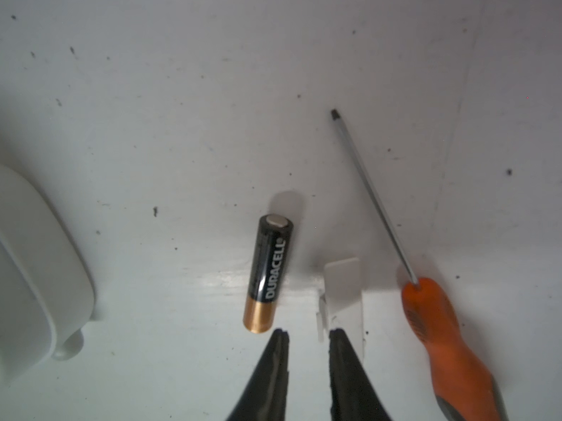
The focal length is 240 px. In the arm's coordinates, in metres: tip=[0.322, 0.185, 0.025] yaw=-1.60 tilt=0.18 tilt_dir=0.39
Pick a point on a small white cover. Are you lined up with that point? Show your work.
Small white cover: pixel (345, 293)
Where the gripper would land: (309, 300)
Offset right in the picture ≈ 0.018 m
Offset up in the picture ≈ 0.006 m
Picture right, in the arm's axes = (cos(yaw), sin(yaw)) = (cos(-1.60), sin(-1.60)) = (-0.029, -1.000)
Picture up, in the arm's axes = (-sin(yaw), cos(yaw)) = (1.000, -0.029)
Move = offset right × picture right + offset up × picture up = 0.018 × (-0.029, -1.000) + 0.006 × (1.000, -0.029) = (0.005, -0.018) m
Goal = tip + move = (0.322, 0.185) + (0.005, -0.018) = (0.327, 0.167) m
Distance to move = √(0.005² + (-0.018)²) = 0.019 m
Lined up (within 0.02 m)? 0.019 < 0.02, so yes
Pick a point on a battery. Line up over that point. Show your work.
Battery: pixel (267, 274)
Where the gripper would land: (309, 300)
Offset right in the picture ≈ -0.016 m
Offset up in the picture ≈ 0.024 m
Picture right, in the arm's axes = (cos(yaw), sin(yaw)) = (cos(-1.60), sin(-1.60)) = (-0.029, -1.000)
Picture up, in the arm's axes = (-sin(yaw), cos(yaw)) = (1.000, -0.029)
Move = offset right × picture right + offset up × picture up = -0.016 × (-0.029, -1.000) + 0.024 × (1.000, -0.029) = (0.024, 0.015) m
Goal = tip + move = (0.322, 0.185) + (0.024, 0.015) = (0.346, 0.200) m
Distance to move = √(0.024² + 0.015²) = 0.028 m
Already lined up (within 0.02 m)? 0.028 ≥ 0.02, so no
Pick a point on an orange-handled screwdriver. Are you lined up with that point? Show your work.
Orange-handled screwdriver: pixel (441, 326)
Where the gripper would land: (309, 300)
Offset right in the picture ≈ 0.054 m
Offset up in the picture ≈ 0.007 m (measured parallel to the ground, though from here the point appears below the landing spot)
Picture right, in the arm's axes = (cos(yaw), sin(yaw)) = (cos(-1.60), sin(-1.60)) = (-0.029, -1.000)
Picture up, in the arm's axes = (-sin(yaw), cos(yaw)) = (1.000, -0.029)
Move = offset right × picture right + offset up × picture up = 0.054 × (-0.029, -1.000) + 0.007 × (1.000, -0.029) = (0.005, -0.054) m
Goal = tip + move = (0.322, 0.185) + (0.005, -0.054) = (0.327, 0.131) m
Distance to move = √(0.005² + (-0.054)²) = 0.054 m
Lined up (within 0.02 m)? 0.054 ≥ 0.02, so no
